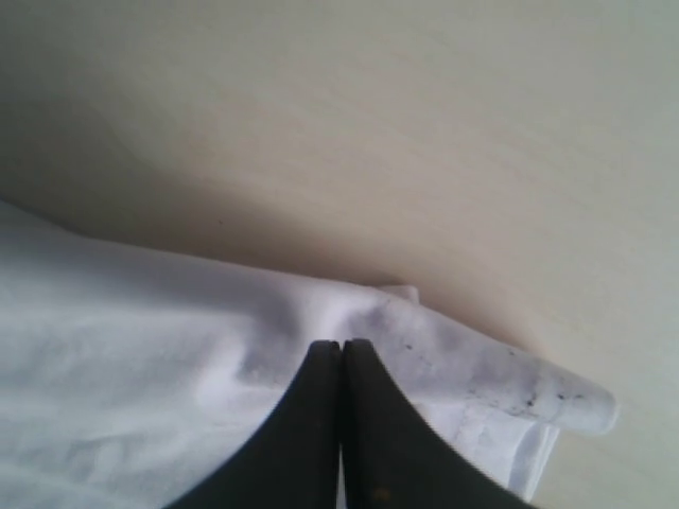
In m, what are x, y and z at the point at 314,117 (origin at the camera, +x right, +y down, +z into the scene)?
(-0.007, -0.035, 0.158)

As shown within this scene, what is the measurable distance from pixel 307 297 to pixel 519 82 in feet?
0.292

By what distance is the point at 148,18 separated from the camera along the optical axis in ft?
0.509

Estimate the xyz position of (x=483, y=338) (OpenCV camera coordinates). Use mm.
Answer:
(46, 34, 166)

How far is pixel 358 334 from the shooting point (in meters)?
0.164

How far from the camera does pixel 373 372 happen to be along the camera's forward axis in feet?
0.323

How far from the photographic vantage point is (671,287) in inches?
6.29

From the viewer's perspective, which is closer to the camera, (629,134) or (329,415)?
(329,415)

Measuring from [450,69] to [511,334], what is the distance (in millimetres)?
85

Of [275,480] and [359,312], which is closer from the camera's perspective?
[275,480]

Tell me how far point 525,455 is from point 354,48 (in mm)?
139

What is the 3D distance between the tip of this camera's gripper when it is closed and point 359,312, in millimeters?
45

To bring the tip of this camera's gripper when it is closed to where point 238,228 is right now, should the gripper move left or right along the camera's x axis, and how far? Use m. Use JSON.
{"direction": "left", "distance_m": 0.034}

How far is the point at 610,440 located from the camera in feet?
0.573

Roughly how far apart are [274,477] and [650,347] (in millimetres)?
144

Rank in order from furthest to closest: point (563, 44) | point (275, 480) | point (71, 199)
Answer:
point (71, 199) → point (563, 44) → point (275, 480)

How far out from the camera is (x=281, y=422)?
8.2 cm

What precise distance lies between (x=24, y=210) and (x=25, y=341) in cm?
4.3

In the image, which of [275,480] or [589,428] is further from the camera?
[589,428]

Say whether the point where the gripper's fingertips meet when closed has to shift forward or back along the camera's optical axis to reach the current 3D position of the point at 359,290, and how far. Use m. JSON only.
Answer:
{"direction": "forward", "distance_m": 0.045}

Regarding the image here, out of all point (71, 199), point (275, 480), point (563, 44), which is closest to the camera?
point (275, 480)

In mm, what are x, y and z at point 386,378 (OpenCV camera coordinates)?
(9, 27, 98)

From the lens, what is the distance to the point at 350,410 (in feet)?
0.300

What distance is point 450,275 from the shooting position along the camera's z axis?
0.166 meters

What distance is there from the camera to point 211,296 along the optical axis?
0.545 ft

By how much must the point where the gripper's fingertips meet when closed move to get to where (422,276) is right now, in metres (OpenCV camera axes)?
(0.026, -0.019, 0.047)

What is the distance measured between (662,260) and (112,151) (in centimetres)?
17.2
